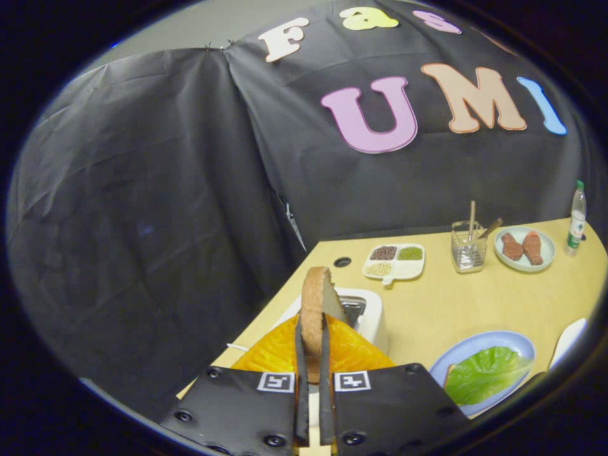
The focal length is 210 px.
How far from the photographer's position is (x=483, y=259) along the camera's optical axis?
0.356 m

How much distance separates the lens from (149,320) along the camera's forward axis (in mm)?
420

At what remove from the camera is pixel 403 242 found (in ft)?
2.074

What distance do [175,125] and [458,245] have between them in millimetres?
941

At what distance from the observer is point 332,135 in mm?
713

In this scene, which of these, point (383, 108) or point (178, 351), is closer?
point (178, 351)

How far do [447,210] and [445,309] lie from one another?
48.1 centimetres

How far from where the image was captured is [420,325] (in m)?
0.310

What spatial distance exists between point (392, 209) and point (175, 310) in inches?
33.54

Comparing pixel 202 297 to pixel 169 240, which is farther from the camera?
pixel 202 297

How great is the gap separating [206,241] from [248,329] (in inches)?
13.42

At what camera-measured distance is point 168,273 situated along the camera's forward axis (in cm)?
50.8

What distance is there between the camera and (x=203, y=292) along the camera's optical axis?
59.2 centimetres

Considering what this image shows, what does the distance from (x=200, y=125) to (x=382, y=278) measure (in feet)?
2.716

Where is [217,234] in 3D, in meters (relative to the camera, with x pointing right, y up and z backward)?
(-0.293, -0.021, -0.662)

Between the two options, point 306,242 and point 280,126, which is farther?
point 306,242

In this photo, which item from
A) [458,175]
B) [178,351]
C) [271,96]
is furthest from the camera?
[271,96]

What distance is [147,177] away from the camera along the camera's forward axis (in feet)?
1.549

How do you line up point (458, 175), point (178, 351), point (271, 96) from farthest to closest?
point (271, 96), point (458, 175), point (178, 351)

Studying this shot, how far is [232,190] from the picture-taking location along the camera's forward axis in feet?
2.374

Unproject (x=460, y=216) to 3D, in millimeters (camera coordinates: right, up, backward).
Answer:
(581, 55, -618)

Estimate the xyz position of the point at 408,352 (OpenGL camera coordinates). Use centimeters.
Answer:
(17.8, -24.6, -26.2)

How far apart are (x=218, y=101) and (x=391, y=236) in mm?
951
